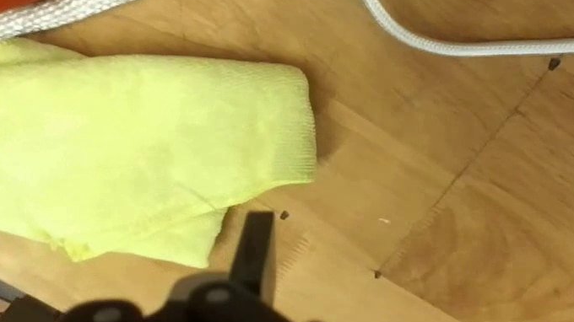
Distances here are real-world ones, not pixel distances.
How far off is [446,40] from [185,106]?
0.423 feet

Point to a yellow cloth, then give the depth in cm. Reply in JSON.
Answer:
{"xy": [104, 147], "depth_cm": 30.5}

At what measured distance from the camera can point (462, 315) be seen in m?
0.36

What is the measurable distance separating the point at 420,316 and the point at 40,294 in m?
0.24

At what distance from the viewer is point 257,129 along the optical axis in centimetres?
29.8

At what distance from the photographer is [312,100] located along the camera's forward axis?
0.32 meters

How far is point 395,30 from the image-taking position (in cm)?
27.0

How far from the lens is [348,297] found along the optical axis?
371 millimetres

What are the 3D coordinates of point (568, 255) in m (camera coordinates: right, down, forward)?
(0.155, 0.052, 0.333)

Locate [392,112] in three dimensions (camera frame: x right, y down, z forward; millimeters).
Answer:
(54, -25, 314)

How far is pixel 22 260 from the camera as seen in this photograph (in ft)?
1.30

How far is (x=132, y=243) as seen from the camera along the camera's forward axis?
1.097 ft

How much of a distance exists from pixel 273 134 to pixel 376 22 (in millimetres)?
74

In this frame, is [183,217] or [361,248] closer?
[183,217]

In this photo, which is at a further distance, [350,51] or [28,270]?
[28,270]

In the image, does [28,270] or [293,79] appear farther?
[28,270]

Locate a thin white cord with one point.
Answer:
(500, 49)

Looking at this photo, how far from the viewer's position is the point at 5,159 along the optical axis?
0.989ft
